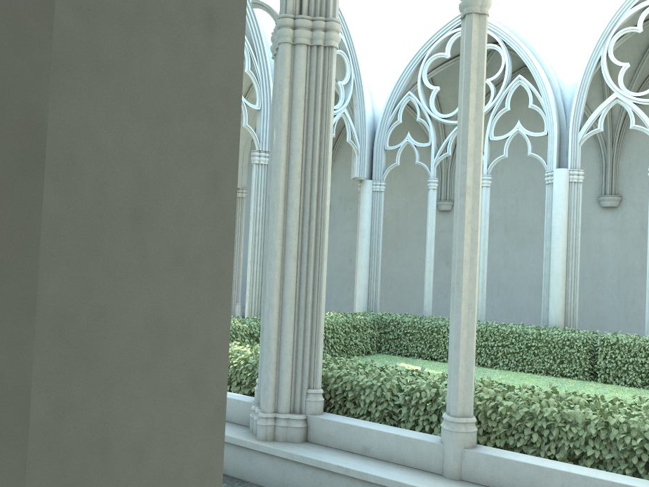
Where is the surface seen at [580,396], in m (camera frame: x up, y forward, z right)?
(-1.26, 5.08, 2.11)

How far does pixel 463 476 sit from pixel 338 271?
1634 centimetres

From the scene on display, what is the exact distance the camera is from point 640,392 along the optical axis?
10065 mm

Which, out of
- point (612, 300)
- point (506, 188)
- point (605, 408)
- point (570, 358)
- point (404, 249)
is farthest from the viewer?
point (404, 249)

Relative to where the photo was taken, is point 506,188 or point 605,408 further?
point 506,188

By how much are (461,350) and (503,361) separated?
7.97m

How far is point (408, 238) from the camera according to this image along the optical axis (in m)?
19.3

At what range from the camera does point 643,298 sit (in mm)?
15244

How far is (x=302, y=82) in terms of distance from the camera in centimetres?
550

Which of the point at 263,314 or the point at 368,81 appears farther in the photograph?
the point at 368,81

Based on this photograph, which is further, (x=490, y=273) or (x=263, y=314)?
(x=490, y=273)

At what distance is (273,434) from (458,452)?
1647mm

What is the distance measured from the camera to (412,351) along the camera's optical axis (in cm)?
1305

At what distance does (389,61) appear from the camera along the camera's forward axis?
17.1 meters

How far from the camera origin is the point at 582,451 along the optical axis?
441 cm

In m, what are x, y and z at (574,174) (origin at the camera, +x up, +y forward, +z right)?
(1.37, 12.30, 4.97)

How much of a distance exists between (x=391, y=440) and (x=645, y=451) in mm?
1809

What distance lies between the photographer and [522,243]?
17.1 metres

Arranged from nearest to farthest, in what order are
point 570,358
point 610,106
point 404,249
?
point 570,358, point 610,106, point 404,249

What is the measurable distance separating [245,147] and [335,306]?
6260 mm

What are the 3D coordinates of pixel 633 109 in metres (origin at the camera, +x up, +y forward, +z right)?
(2.56, 11.82, 5.89)

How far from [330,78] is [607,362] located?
7.98 meters

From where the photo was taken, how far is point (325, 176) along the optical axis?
549 cm
